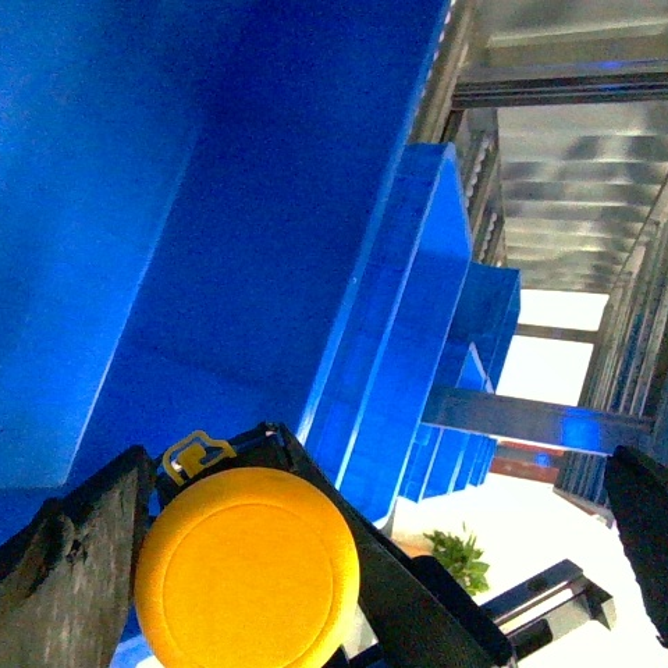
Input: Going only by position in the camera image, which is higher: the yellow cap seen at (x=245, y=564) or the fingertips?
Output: The fingertips
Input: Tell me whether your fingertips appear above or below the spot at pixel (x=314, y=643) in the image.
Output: Above
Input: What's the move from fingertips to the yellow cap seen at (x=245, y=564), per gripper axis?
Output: Left by 2.2 cm; down by 1.5 cm; back by 1.2 cm
